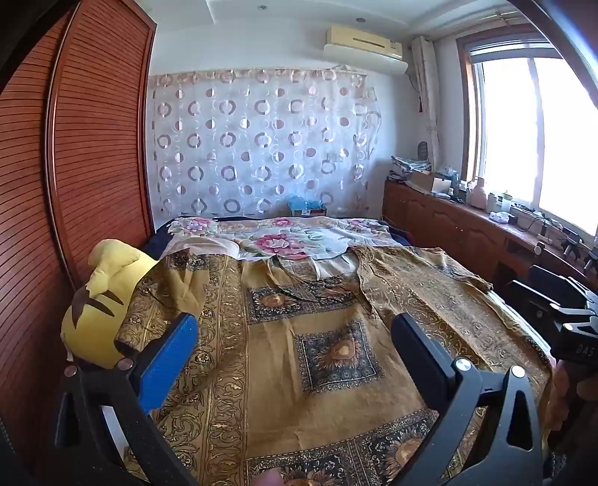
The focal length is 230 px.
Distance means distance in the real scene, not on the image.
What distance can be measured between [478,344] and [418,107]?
2.58 metres

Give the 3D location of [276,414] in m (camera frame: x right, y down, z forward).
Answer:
(-0.016, 0.156, 0.181)

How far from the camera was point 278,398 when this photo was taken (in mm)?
199

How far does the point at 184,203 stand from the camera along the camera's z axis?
1.97 m

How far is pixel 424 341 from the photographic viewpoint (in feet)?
0.24

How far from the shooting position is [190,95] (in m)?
1.56

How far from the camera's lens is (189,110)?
1622 mm

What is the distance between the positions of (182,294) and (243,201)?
186.1 centimetres

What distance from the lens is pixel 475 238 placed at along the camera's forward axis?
1121mm

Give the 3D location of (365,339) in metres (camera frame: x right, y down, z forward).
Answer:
(0.092, 0.112, 0.270)

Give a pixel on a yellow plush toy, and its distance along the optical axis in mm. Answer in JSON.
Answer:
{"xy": [108, 295], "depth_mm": 423}

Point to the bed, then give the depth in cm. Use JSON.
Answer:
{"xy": [299, 239], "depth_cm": 124.4}

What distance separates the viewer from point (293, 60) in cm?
157.7

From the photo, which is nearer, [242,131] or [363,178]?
[242,131]

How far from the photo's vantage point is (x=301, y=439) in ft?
0.50

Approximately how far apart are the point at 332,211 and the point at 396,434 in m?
2.14

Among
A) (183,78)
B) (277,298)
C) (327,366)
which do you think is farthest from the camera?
(183,78)

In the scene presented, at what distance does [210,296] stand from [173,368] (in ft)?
0.84

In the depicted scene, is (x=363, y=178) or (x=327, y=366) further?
(x=363, y=178)

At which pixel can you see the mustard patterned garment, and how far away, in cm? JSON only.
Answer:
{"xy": [318, 337], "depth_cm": 28.2}
